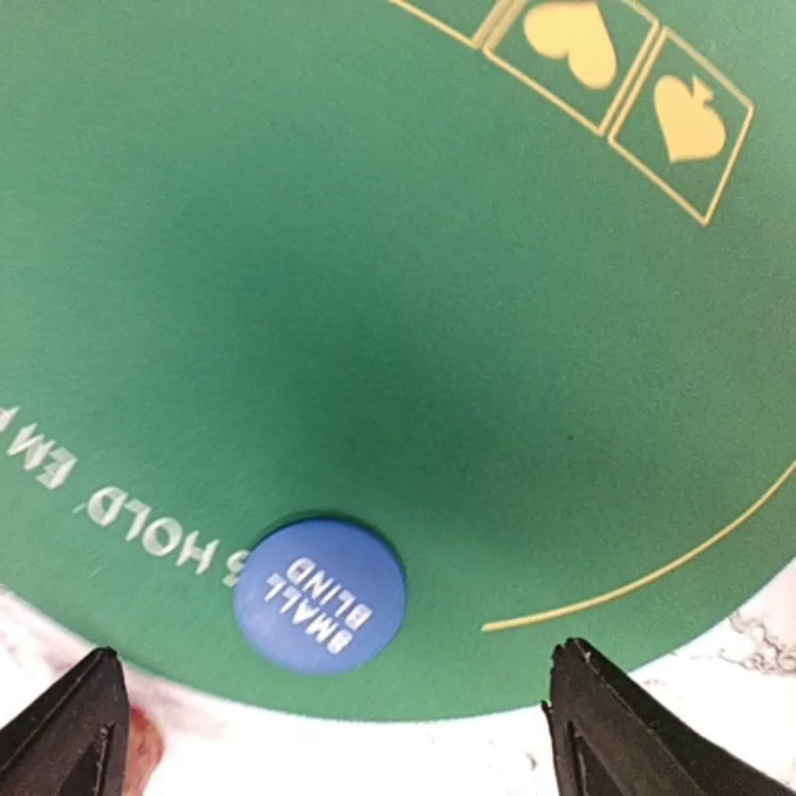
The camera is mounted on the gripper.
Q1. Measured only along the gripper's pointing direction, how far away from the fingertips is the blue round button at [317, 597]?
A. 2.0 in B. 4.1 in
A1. A

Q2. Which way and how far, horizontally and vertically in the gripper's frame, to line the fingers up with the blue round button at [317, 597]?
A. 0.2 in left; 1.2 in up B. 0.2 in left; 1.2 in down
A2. B

